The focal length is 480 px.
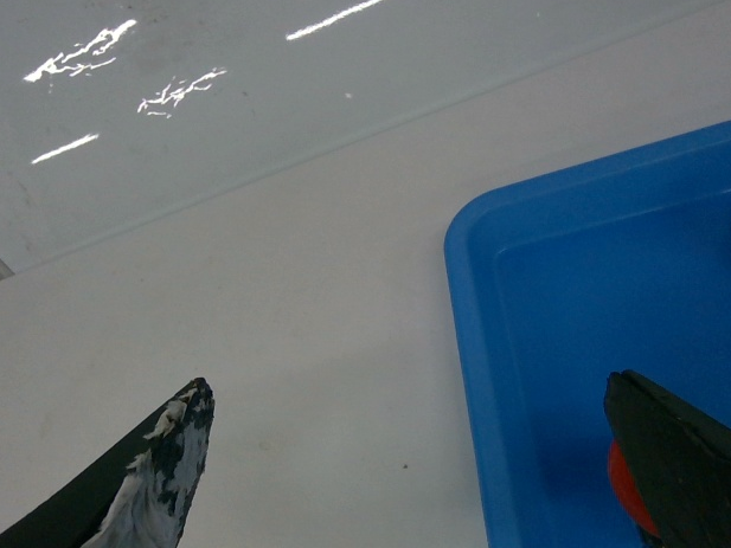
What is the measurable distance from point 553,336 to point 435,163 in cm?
16.2

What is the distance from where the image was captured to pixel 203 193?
45.3cm

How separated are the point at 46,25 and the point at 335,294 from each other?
12.94 inches

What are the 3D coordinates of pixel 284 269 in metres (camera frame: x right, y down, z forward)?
(-0.060, -0.004, 0.356)

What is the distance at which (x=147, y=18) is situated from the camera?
1.251 ft

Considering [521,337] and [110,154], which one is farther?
[110,154]

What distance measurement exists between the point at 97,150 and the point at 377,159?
0.267 m

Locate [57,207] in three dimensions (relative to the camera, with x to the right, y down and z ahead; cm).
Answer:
(-30.9, -6.7, 48.0)

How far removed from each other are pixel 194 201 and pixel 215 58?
0.429ft

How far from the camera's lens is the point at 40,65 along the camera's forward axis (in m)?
0.410

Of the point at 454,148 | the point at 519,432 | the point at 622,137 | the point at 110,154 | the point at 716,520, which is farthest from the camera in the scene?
the point at 110,154

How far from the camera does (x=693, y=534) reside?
0.076m

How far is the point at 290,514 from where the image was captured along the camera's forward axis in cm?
25.7

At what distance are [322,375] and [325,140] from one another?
0.217 m

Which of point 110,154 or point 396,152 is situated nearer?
point 396,152

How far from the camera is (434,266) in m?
0.301

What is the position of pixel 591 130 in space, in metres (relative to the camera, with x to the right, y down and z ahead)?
(0.147, -0.094, 0.309)

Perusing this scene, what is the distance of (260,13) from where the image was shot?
0.371m

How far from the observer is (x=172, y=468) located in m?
0.082

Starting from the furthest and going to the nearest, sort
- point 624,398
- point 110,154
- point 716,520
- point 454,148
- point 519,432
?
1. point 110,154
2. point 454,148
3. point 519,432
4. point 624,398
5. point 716,520

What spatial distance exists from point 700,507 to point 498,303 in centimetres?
19.1

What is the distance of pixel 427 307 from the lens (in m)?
0.288

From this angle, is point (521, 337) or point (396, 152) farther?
point (396, 152)
